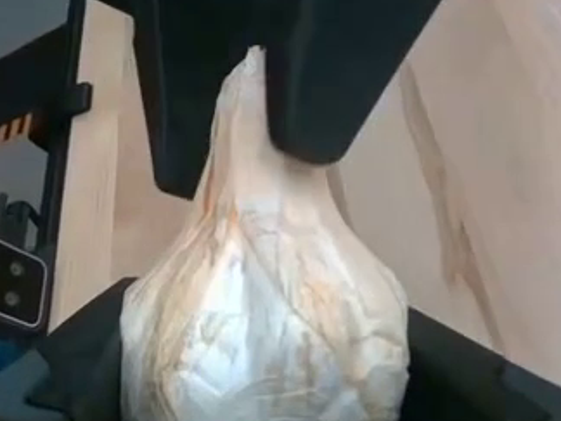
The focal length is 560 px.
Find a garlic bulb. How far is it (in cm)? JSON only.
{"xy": [264, 371], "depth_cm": 7.2}
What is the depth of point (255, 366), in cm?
7.2
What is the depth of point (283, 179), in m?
0.09
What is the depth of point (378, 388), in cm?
7.4
